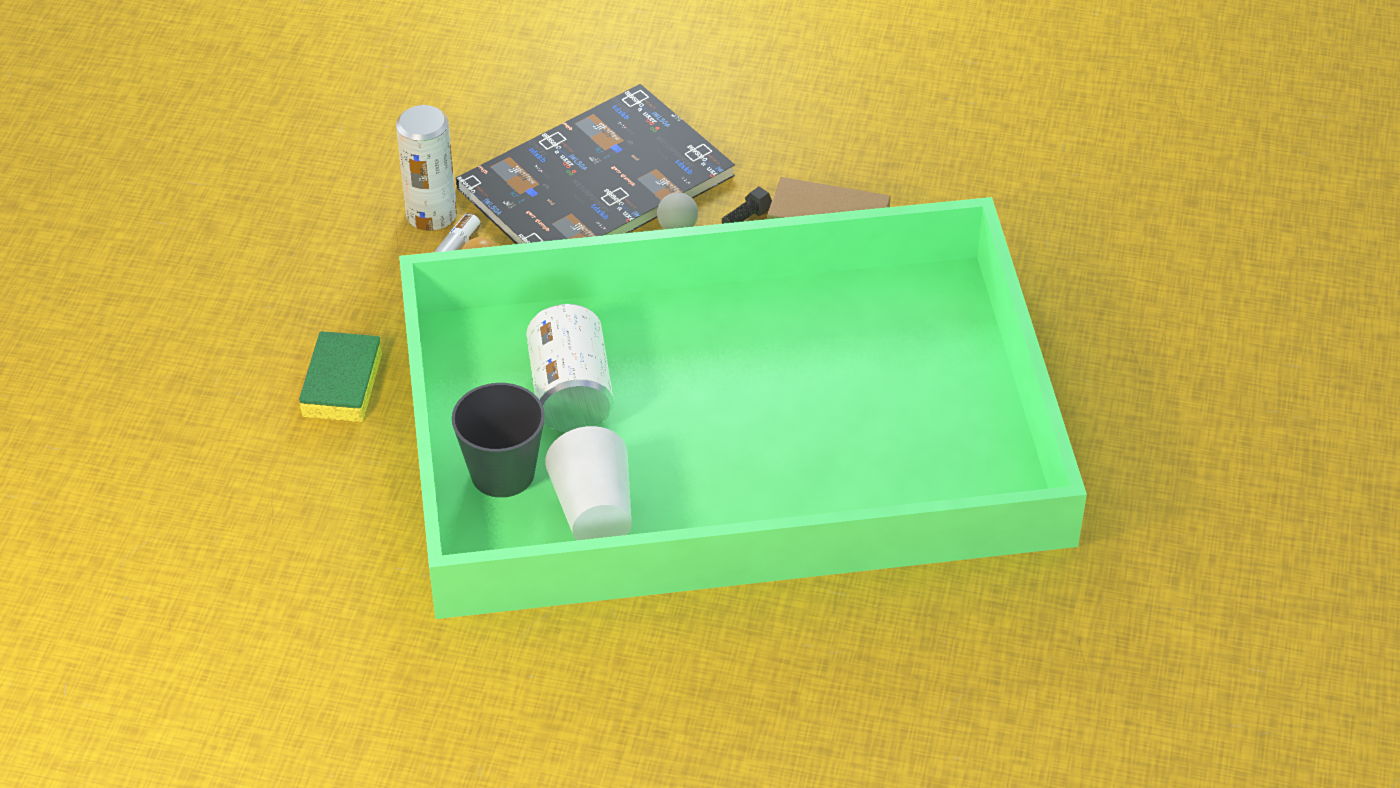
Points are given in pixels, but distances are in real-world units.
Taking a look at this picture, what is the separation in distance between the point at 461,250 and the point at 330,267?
0.169 m

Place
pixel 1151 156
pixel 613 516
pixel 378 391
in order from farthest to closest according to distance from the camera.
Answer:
pixel 1151 156 → pixel 378 391 → pixel 613 516

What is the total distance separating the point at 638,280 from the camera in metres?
2.680

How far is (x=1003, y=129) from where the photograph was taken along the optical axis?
2.864m

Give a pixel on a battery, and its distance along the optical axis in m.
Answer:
(460, 233), 2.724 m

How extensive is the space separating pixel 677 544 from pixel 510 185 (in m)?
0.561

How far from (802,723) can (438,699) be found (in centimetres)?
32.4

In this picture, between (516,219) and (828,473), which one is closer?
(828,473)

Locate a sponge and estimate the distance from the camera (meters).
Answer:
[340, 376], 2.580 meters

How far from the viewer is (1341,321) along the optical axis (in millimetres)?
2668

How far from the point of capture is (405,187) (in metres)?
2.720

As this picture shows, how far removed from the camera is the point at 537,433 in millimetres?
2452

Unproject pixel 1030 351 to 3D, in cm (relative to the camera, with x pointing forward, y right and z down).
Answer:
(253.6, 31.7, -4.1)

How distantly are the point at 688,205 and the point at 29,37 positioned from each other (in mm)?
805

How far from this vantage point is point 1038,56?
2946 mm

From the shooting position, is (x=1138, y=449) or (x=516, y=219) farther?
(x=516, y=219)

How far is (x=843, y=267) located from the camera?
2.708 meters

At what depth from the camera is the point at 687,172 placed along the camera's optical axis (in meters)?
2.793

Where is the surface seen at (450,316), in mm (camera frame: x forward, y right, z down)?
(2667, -252, -78)
